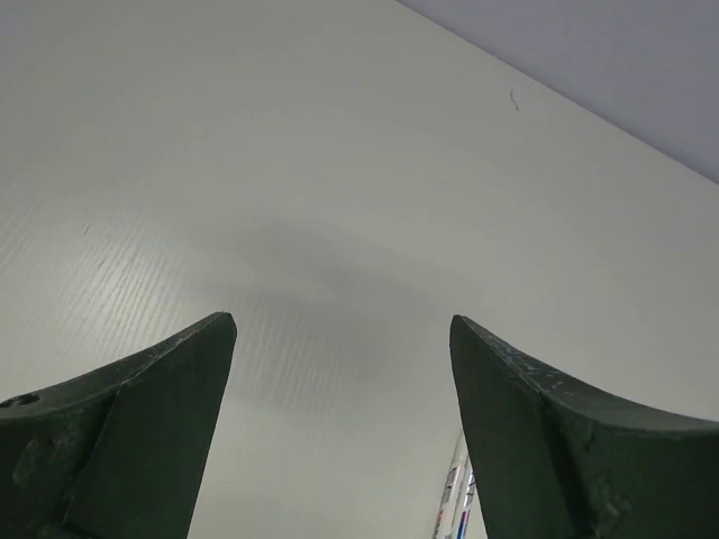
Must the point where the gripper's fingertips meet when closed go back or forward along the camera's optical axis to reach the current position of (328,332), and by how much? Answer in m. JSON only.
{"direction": "forward", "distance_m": 0.175}

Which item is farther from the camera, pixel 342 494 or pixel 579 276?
pixel 579 276

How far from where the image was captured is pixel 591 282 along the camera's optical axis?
1.497 ft

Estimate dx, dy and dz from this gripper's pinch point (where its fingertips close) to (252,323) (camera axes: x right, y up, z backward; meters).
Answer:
(-0.075, -0.017, -0.156)

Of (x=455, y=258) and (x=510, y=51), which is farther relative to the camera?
(x=510, y=51)

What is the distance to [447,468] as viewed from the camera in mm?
319

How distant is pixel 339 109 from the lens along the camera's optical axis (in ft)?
1.355

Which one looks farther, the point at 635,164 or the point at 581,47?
the point at 635,164

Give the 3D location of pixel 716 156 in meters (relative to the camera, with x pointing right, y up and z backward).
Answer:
(0.479, 0.155, -0.581)

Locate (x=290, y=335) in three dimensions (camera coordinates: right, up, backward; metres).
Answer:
(-0.048, -0.044, -0.313)

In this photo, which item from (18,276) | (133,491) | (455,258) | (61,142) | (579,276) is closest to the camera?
(133,491)

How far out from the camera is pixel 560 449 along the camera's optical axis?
6.5cm

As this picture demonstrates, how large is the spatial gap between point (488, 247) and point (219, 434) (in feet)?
0.932

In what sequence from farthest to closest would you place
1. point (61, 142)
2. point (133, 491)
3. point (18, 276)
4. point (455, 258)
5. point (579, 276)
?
point (579, 276) → point (455, 258) → point (61, 142) → point (18, 276) → point (133, 491)

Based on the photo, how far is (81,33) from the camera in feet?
1.121

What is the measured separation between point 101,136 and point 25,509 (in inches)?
12.59

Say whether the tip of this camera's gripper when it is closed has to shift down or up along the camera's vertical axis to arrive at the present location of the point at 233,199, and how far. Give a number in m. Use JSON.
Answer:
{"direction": "up", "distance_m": 0.075}

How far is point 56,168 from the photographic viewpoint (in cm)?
29.6

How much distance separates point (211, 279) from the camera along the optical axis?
0.307 meters

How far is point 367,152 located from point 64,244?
252mm

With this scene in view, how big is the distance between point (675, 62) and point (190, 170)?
1.758 feet

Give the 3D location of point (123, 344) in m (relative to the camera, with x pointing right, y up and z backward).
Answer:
(-0.146, -0.044, -0.271)

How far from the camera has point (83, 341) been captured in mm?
264

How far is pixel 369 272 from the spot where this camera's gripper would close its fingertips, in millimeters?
209

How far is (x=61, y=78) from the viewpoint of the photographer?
1.055 ft

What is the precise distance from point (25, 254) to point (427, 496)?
0.307m

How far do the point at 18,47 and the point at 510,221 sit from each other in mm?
436
